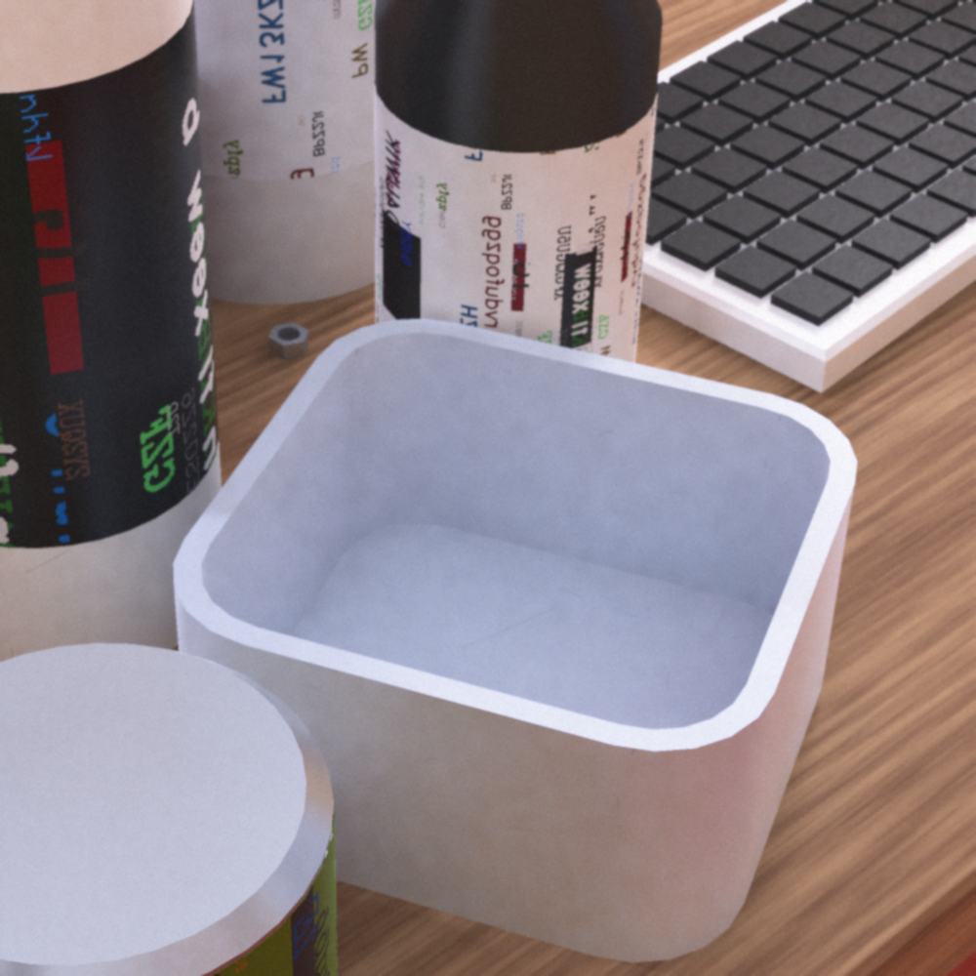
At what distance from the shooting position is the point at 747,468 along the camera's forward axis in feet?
1.71

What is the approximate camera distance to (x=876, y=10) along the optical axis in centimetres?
75.6

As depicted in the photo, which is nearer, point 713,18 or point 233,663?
point 233,663

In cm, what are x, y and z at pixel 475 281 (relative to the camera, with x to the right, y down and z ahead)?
(-0.3, -4.7, 52.5)

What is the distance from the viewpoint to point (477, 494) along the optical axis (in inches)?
21.82

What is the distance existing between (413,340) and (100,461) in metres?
0.08

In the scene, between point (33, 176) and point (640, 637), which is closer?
point (33, 176)

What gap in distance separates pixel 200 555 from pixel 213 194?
18.3cm

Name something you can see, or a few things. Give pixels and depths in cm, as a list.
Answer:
- nut (289, 341): 62.0 cm

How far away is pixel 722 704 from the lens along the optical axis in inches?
20.39

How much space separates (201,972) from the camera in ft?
1.06

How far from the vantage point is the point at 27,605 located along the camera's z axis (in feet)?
1.66

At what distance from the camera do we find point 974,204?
0.66m

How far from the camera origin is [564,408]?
53.0 centimetres

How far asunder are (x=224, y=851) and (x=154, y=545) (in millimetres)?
181

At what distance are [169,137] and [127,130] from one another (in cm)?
1.3

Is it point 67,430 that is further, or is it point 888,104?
point 888,104

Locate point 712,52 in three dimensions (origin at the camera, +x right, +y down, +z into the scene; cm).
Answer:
(7.2, -13.9, 73.6)
